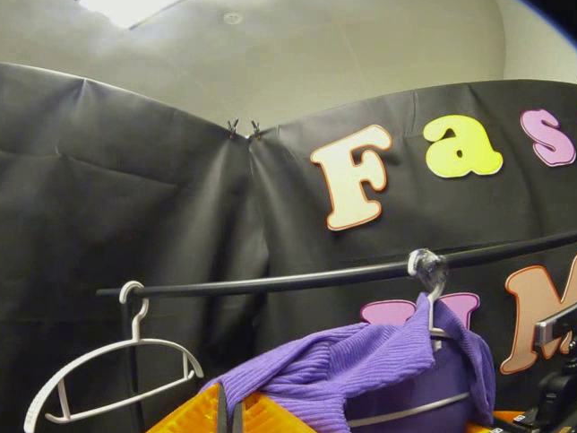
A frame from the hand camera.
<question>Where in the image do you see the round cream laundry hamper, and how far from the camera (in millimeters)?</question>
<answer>The camera can't see the round cream laundry hamper from here.</answer>
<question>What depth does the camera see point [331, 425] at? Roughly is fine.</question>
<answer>The depth of point [331, 425] is 96 millimeters.</answer>
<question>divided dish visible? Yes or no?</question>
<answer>no</answer>
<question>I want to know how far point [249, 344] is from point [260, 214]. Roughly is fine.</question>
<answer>The distance of point [249, 344] from point [260, 214] is about 491 millimeters.</answer>
